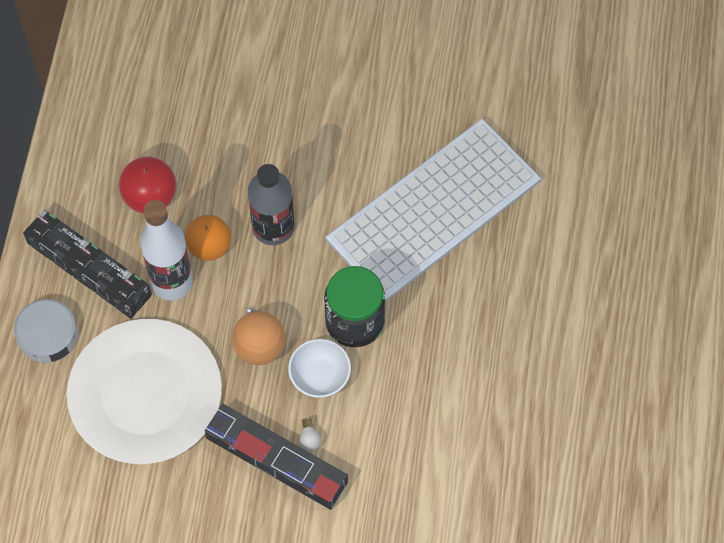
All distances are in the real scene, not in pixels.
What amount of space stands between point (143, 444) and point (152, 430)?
0.084 feet

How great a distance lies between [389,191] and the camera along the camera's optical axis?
2596 millimetres

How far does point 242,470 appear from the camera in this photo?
8.004ft

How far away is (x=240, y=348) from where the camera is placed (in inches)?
96.51

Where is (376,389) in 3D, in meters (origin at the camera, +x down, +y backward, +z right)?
(0.164, -2.487, 0.020)

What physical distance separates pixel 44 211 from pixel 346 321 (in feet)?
1.56

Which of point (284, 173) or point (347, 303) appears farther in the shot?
point (284, 173)

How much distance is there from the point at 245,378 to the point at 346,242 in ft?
0.81

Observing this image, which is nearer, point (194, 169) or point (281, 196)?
point (281, 196)

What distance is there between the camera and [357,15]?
2.73 m

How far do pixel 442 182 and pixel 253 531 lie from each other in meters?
0.58

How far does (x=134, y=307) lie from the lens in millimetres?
2512

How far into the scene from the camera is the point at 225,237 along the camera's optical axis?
99.52 inches

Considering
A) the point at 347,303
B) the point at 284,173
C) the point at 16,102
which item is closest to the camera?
the point at 347,303

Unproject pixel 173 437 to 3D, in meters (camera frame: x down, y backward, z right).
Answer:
(0.227, -2.447, -0.258)

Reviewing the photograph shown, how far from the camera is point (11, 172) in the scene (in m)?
3.30

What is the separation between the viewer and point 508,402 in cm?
248.0
